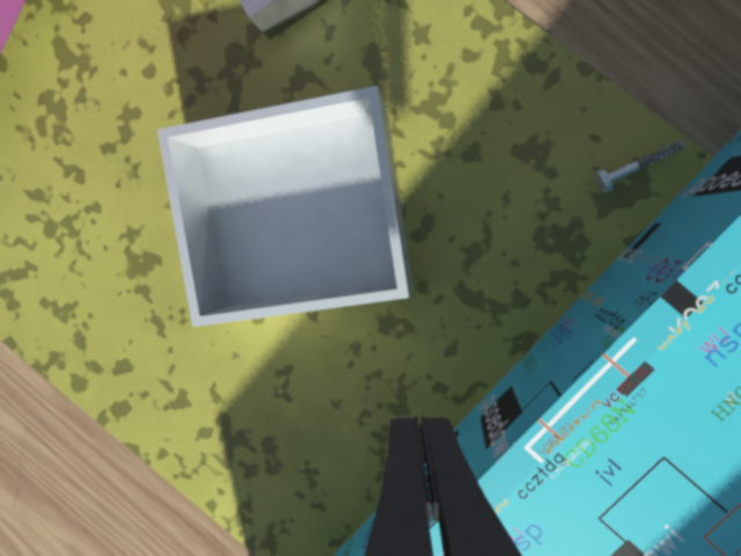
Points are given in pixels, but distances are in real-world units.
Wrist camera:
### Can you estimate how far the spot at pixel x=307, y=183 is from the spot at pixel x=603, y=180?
around 9.2 cm

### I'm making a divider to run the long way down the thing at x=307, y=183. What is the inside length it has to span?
around 6.2 cm

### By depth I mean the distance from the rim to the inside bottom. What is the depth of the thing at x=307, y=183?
around 2.0 cm

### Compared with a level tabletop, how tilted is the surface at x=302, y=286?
around 0 deg

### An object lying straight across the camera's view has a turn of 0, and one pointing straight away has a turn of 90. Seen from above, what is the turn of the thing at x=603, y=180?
around 26 deg

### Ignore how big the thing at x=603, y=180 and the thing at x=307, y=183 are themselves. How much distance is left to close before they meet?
around 6.0 cm

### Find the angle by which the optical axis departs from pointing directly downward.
around 10 deg

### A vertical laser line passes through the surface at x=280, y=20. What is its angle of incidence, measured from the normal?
around 90 deg

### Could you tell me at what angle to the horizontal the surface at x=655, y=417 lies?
around 0 deg

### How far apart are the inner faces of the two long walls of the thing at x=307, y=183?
around 5.5 cm

